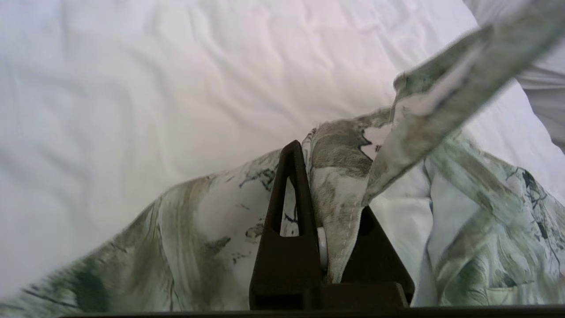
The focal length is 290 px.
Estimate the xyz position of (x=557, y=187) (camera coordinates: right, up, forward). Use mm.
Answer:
(409, -37, 421)

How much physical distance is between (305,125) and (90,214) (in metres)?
0.200

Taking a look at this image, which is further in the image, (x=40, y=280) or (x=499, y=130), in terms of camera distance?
(x=499, y=130)

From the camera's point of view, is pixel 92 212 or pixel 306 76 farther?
pixel 306 76

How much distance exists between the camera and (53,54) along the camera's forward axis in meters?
0.241

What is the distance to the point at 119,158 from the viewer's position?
0.226m

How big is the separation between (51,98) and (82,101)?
21mm

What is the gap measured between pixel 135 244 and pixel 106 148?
0.088 meters

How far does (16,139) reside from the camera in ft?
0.685

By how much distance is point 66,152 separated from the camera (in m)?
0.216

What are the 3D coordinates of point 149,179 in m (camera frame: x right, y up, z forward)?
(-0.105, -0.013, 0.226)

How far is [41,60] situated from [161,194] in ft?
0.505

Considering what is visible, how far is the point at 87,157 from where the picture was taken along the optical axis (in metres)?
0.219

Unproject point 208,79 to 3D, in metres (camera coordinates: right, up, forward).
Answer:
(-0.074, 0.083, 0.285)

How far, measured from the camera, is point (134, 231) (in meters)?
0.194

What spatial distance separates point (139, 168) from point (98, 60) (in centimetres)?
11.1

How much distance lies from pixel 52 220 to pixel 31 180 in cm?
3.4

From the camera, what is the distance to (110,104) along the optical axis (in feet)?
0.789

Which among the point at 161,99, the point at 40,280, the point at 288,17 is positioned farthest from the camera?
the point at 288,17

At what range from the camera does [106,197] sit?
0.697 feet

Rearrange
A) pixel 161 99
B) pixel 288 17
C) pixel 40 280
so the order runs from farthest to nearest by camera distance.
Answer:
pixel 288 17 → pixel 161 99 → pixel 40 280

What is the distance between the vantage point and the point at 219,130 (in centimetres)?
26.4
